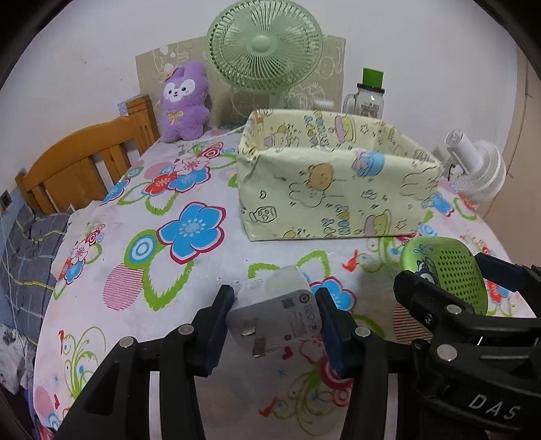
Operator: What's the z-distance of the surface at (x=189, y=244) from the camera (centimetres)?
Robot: 21.4 cm
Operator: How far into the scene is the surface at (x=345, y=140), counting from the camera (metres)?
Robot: 0.267 m
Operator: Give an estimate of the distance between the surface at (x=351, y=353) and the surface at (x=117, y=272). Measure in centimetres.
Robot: 23.8 cm
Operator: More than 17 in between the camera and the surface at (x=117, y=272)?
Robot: no
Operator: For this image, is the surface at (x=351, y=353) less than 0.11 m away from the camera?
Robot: yes
